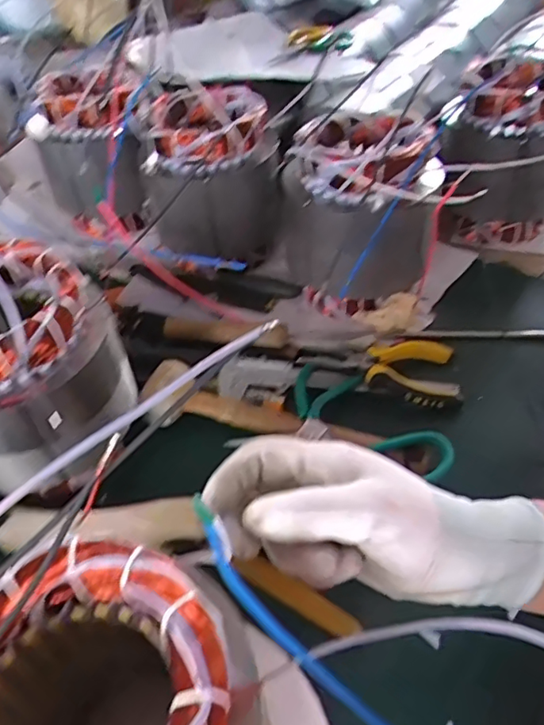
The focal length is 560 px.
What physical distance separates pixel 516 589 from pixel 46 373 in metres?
0.335

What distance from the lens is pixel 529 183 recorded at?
61.2 cm

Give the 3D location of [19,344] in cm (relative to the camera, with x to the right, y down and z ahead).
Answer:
(-16.5, -1.2, 36.5)

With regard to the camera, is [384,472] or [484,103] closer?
[384,472]

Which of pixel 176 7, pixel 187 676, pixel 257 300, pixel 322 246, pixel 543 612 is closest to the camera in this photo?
pixel 187 676

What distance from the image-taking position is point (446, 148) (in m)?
0.762

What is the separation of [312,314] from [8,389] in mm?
336

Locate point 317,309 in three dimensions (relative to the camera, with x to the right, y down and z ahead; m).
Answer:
(0.051, -0.059, 0.624)

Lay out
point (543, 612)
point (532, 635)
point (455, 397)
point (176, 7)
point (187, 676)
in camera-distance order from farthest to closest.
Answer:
point (176, 7) > point (455, 397) > point (543, 612) > point (532, 635) > point (187, 676)

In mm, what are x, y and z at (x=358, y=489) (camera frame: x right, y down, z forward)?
(41, 60, 265)

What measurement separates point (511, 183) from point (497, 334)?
7.15 inches

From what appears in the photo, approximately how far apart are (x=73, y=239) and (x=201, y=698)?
797 mm

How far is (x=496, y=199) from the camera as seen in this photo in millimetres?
675

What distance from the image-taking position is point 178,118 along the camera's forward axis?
25.16 inches

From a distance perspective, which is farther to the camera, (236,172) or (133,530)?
(236,172)

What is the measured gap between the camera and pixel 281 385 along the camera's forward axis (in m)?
0.541

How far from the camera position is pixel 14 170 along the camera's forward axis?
83.3 centimetres

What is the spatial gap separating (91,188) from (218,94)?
199 mm

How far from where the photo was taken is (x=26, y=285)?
1.481 feet

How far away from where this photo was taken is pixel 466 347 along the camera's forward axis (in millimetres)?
566

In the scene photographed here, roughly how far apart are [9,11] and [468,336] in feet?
3.247

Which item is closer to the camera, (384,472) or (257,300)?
(384,472)

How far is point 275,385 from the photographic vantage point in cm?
54.1
